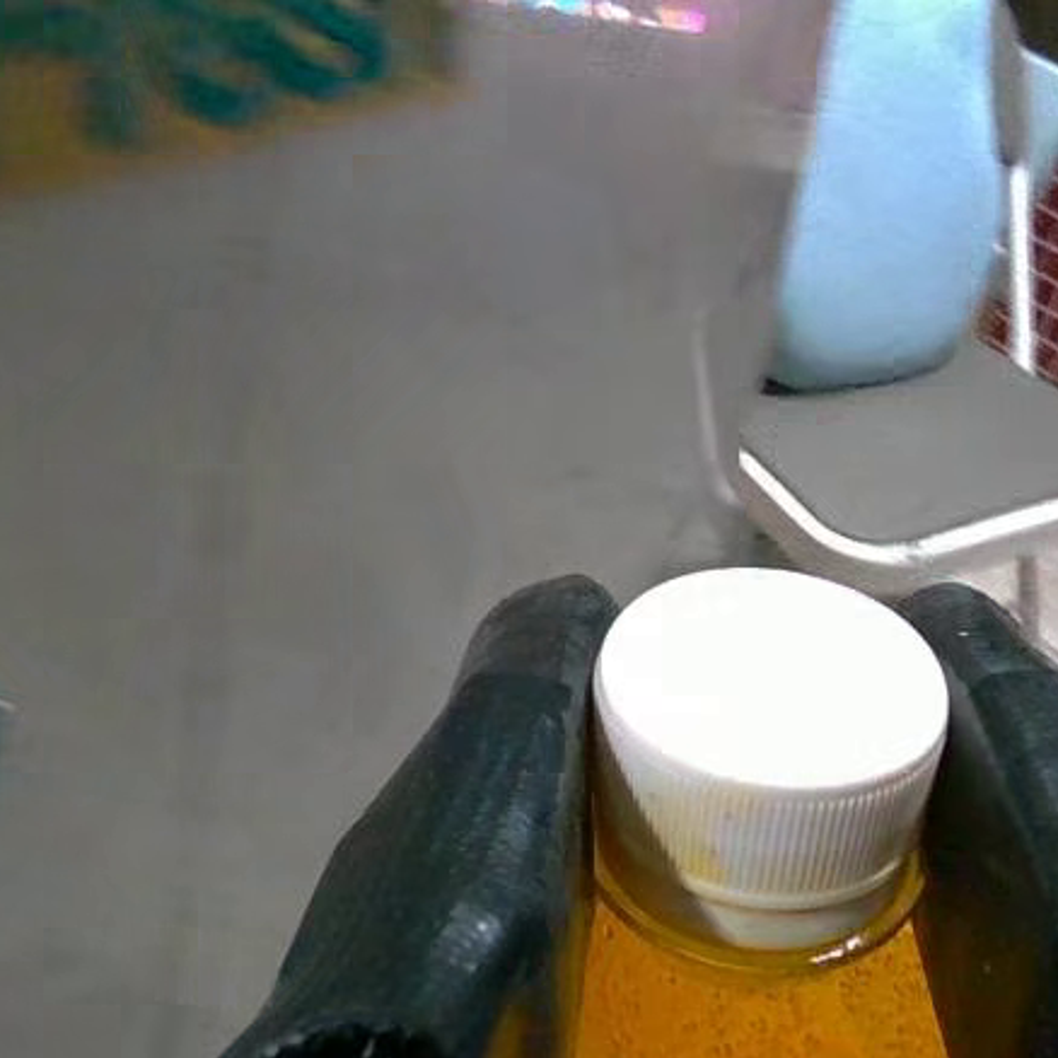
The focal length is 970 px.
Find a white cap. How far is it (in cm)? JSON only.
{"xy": [771, 706], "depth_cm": 7.4}
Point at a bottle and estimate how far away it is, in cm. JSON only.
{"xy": [735, 779], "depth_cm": 6.8}
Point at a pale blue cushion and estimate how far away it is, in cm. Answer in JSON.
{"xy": [894, 223], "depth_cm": 87.6}
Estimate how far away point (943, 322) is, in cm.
94.4
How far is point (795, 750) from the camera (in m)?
0.070
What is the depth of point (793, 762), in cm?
6.9
